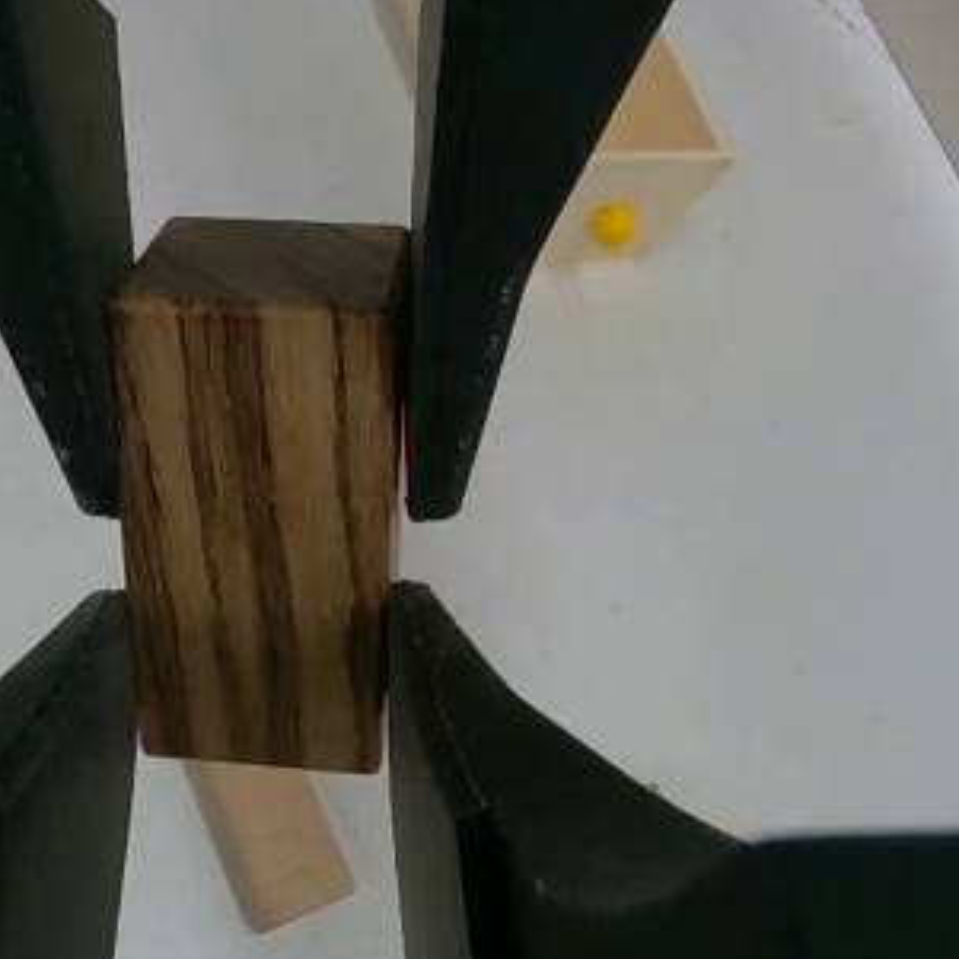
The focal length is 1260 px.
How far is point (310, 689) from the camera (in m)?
0.149
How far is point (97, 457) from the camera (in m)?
0.137
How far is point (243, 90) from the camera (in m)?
0.530
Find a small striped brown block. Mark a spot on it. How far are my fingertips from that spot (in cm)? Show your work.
Where the fingertips would meet: pixel (264, 618), depth ~ 14.9 cm
Small striped brown block: pixel (256, 332), depth ~ 12.9 cm
Forward = object depth - fingertip depth = 12.9 - 14.9 = -2.0 cm
Right of the fingertips ~ 0.0 cm
Down from the fingertips ~ -3.2 cm
Straight-line distance = sqrt(forward**2 + right**2 + down**2) = sqrt((-2.0)**2 + 0.0**2 + (-3.2)**2) = 3.8 cm
